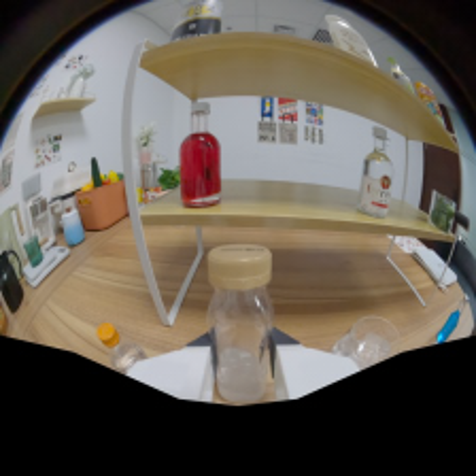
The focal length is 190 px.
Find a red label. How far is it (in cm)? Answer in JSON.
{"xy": [375, 181], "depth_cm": 13.9}
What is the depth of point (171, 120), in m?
1.595
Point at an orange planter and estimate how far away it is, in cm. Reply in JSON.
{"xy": [103, 202], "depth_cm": 48.3}
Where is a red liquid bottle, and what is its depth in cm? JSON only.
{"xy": [200, 164], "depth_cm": 14.6}
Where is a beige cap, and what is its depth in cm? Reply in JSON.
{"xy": [239, 266], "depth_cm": 8.7}
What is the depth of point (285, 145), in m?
1.711
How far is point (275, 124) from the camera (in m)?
1.618
